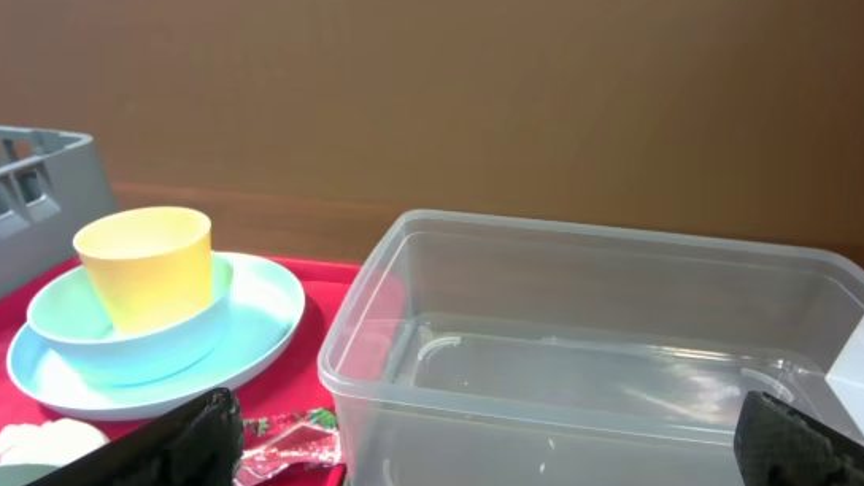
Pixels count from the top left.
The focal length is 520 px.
Query: I'm aiming for the pale blue bowl at x=115, y=359: left or right from here?
Result: My answer: left.
Query: Is the gripper to the left of the light blue plate at x=266, y=291 in the image? Return a boolean.
Result: false
Query: fingertips—the red tray at x=283, y=391 distance?
Result: roughly 286 millimeters
